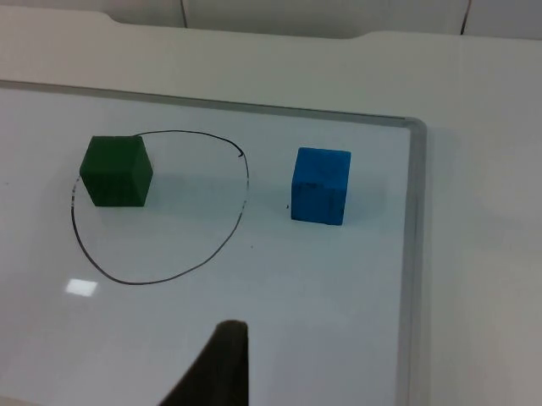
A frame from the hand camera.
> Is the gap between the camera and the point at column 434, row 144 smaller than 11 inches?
No
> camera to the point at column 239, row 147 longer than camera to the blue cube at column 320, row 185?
Yes
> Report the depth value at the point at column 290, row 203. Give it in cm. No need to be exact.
That's 50 centimeters.
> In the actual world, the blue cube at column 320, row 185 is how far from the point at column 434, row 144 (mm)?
The distance is about 178 millimeters.
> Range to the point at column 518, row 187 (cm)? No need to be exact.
50 centimeters, roughly.
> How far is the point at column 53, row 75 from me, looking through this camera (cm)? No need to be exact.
About 68 centimeters.
